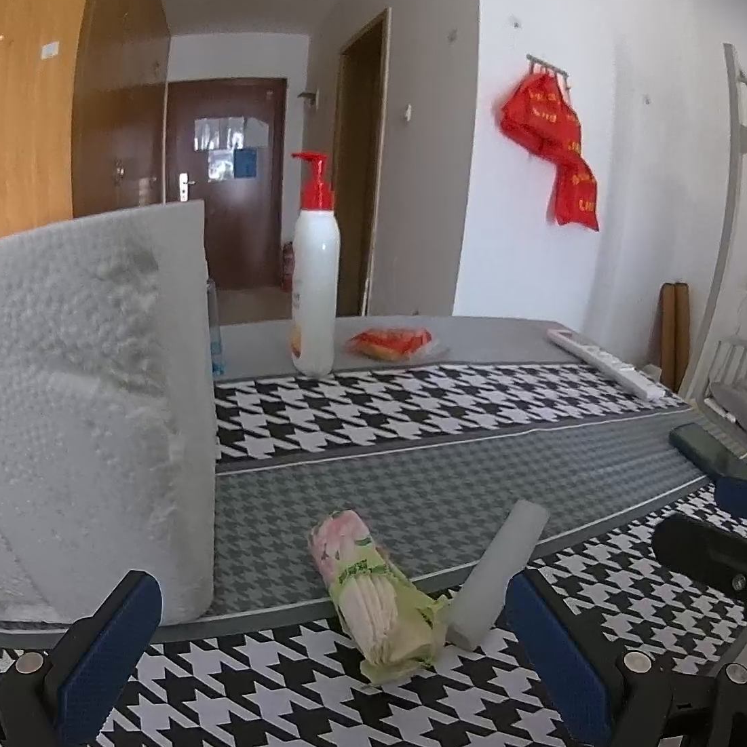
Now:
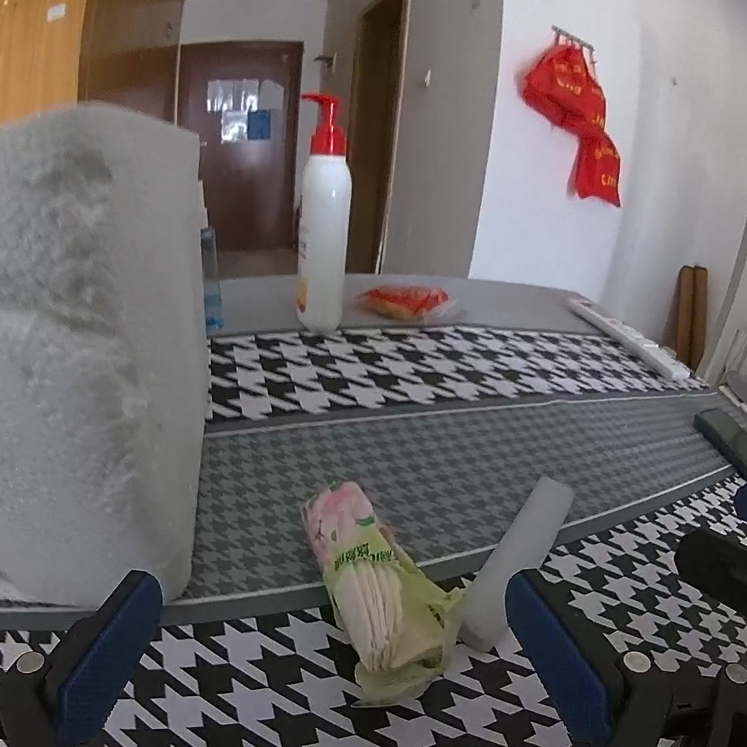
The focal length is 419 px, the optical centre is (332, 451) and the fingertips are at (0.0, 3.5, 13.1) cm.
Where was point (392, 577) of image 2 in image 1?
[388, 586]
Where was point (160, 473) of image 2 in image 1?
[192, 506]
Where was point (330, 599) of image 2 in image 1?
[336, 611]
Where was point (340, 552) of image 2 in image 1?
[343, 568]
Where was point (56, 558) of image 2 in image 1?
[98, 581]
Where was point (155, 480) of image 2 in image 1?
[190, 512]
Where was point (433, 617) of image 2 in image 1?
[424, 620]
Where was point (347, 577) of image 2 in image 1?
[350, 588]
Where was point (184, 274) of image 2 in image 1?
[198, 333]
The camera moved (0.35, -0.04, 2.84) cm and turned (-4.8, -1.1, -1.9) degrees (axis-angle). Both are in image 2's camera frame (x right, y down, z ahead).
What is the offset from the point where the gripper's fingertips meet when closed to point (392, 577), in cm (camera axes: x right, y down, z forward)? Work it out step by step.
In image 1: (388, 586)
Lens distortion: too large to triangulate
Estimated depth ≈ 12.1 cm
Right of the camera ≈ 1.8 cm
Down from the camera ≈ 3.8 cm
Offset = (right, down, depth) - fingertips = (1.8, 3.8, 12.1) - (0.0, 3.5, 13.1) = (1.8, 0.3, -1.0) cm
Between the fingers? yes
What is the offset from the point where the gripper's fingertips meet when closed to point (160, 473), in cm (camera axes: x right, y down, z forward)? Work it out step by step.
In image 1: (192, 506)
Lens distortion: small
With the camera's turn undone = (192, 506) rotated by (4.8, 1.1, 1.9) degrees = (201, 466)
Parallax in x = 201 - 160 = 41 px
Pixels from centre = 201 - 332 = -131 px
Depth = (focal length · move right - pixels from centre · move ahead) / parallax = (419 · 0.35 - (-131) · 2.84) / 41 = (146.65 - (-372.04)) / 41 = 518.69 / 41 = 12.7 cm
Right of the camera ≈ -5.5 cm
Down from the camera ≈ 0.7 cm
Offset = (right, down, depth) - fingertips = (-5.5, 0.7, 12.7) - (0.0, 3.5, 13.1) = (-5.5, -2.8, -0.4) cm
Between the fingers? no
